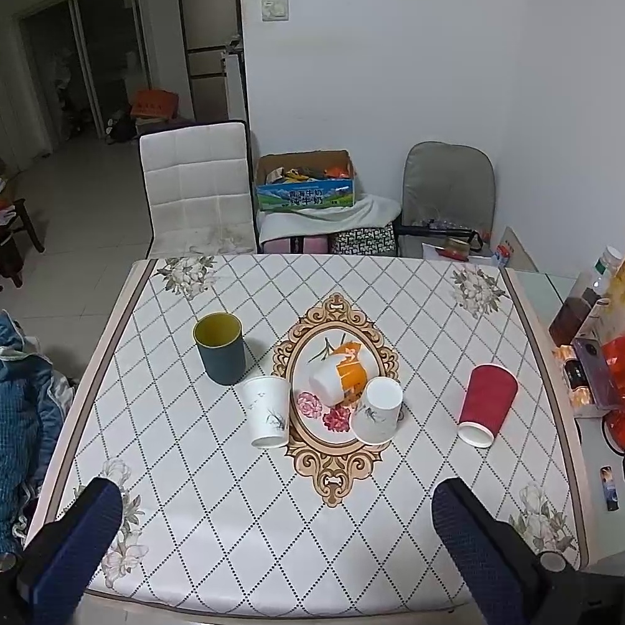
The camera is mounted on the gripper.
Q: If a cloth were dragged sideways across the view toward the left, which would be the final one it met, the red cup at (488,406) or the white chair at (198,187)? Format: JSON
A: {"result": "the white chair"}
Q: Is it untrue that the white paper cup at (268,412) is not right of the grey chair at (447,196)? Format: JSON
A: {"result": "no"}
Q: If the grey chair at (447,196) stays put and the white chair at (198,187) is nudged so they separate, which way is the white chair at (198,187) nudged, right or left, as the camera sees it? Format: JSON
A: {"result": "left"}
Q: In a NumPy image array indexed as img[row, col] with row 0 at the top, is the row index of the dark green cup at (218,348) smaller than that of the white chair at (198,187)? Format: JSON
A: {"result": "no"}
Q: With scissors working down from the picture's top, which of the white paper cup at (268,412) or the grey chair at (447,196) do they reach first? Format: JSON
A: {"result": "the grey chair"}
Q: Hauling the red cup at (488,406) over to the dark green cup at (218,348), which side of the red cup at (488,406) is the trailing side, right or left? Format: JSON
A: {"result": "right"}
